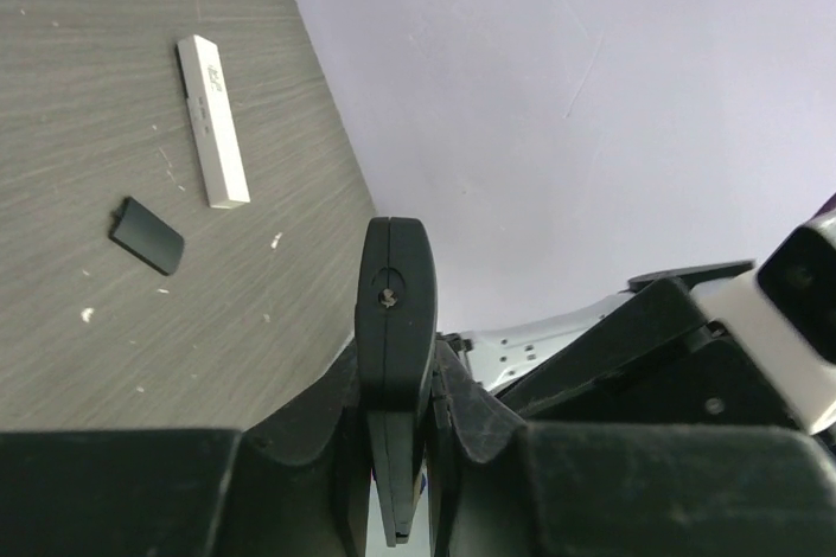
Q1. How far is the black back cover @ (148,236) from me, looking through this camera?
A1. Depth: 0.381 m.

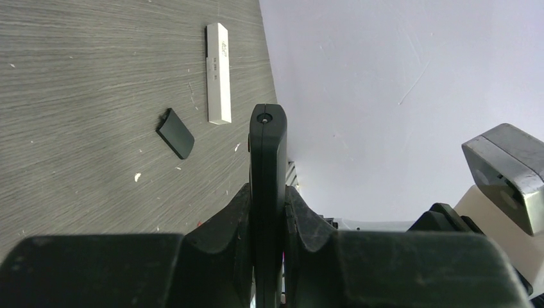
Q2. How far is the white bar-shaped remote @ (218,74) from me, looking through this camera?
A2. Depth: 0.414 m.

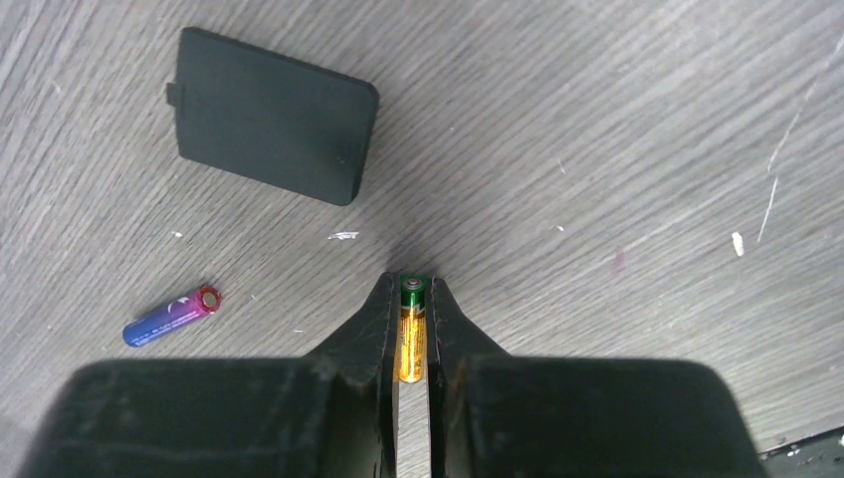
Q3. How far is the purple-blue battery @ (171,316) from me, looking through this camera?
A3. Depth: 0.159 m.

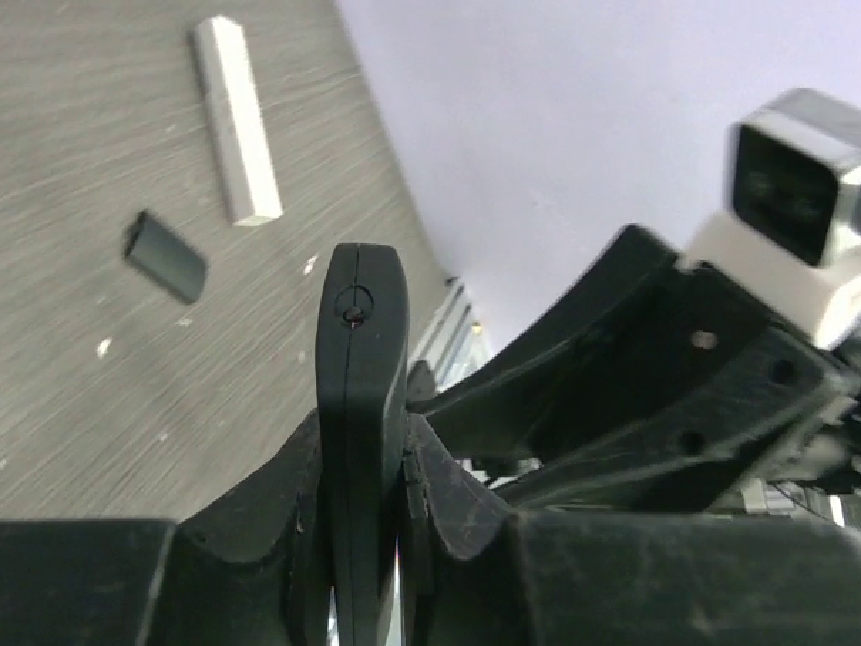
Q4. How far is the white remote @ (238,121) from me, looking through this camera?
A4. Depth: 0.451 m.

